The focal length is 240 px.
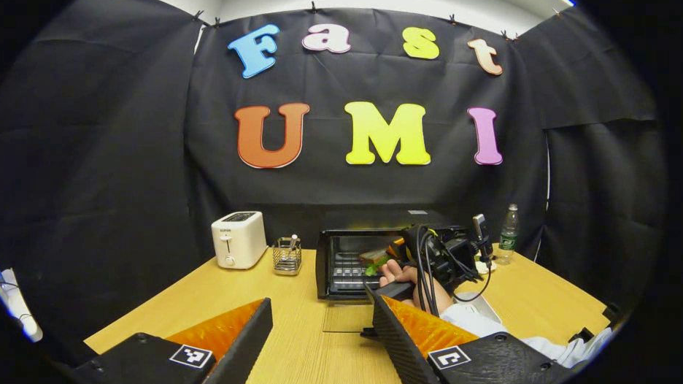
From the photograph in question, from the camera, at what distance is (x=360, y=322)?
15.57 inches

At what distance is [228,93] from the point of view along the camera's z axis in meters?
0.846

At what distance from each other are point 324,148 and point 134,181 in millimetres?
726

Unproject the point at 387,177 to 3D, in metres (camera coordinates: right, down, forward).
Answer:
(0.177, -0.063, 0.890)

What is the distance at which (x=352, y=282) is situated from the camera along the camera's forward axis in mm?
487

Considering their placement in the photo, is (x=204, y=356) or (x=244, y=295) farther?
(x=244, y=295)

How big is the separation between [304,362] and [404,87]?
3.531 feet

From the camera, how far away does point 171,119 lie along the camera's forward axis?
69.7 centimetres

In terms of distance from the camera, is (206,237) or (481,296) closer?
(481,296)

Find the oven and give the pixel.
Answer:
[367, 262]

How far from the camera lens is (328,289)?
476 mm

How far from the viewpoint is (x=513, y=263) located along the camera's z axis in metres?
0.583

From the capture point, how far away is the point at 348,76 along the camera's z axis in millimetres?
881

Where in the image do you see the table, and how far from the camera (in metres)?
[316, 371], 0.251 metres

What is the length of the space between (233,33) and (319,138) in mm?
826

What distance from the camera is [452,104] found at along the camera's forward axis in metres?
0.864

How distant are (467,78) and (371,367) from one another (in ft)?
3.976

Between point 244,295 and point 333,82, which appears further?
point 333,82

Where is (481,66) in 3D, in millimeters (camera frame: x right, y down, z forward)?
(712, -723, 849)
